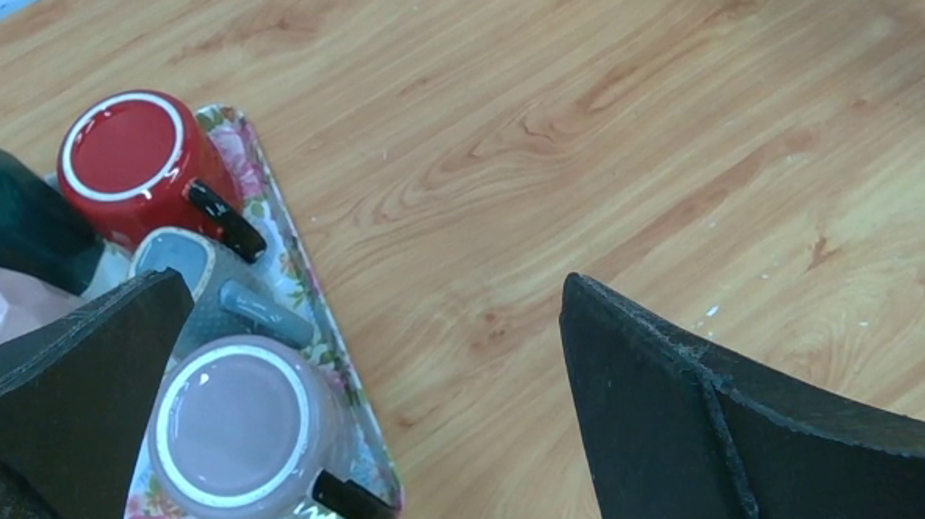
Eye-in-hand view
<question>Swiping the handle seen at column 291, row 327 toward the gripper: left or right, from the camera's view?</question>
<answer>right</answer>
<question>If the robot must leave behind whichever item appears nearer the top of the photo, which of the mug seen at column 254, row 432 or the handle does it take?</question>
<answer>the mug</answer>
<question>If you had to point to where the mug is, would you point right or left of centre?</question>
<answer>left</answer>
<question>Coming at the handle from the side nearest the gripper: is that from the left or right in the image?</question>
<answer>right</answer>
